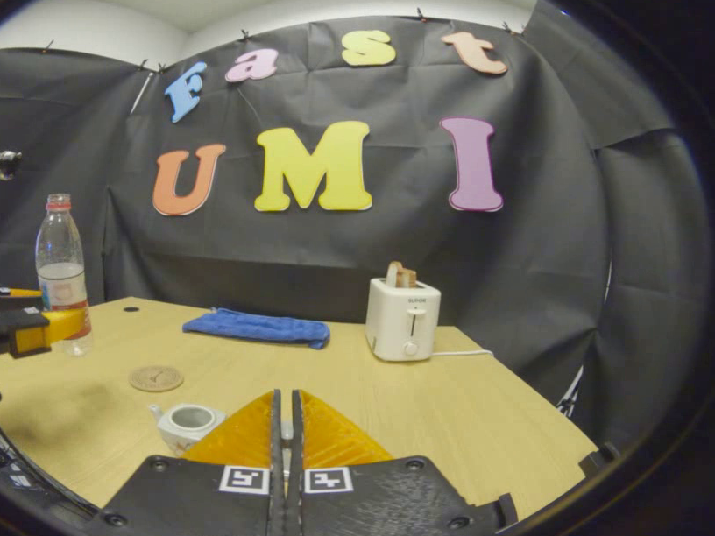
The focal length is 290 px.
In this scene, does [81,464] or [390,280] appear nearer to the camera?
[81,464]

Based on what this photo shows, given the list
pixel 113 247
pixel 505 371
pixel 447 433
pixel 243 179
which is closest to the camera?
pixel 447 433

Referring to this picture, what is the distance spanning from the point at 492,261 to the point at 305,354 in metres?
0.576

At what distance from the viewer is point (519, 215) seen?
723mm

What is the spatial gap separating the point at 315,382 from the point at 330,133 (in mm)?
788

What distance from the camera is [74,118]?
0.692 m

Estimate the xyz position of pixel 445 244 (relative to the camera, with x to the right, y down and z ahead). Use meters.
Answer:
(0.248, -0.075, 0.776)

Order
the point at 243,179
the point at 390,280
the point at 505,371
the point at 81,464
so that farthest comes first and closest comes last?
the point at 243,179 > the point at 390,280 > the point at 505,371 > the point at 81,464

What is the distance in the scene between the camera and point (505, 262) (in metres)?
0.753

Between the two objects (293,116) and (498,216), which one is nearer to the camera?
(498,216)

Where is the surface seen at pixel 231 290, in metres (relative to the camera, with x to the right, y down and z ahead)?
(-0.411, 0.080, 0.883)

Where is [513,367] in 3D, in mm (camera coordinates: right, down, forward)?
(512, 325, 760)

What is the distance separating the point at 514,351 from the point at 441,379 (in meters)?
0.434

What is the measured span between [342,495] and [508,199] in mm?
849

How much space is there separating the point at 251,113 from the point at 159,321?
896mm

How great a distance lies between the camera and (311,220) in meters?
0.832

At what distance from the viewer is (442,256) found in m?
0.784

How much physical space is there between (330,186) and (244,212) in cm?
30.3

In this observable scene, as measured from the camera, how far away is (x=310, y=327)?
2.368 ft

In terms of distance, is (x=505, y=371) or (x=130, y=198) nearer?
(x=505, y=371)

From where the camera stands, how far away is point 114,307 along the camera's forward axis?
2.373 ft

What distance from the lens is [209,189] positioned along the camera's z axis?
90.6 centimetres

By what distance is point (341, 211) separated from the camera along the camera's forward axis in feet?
2.670
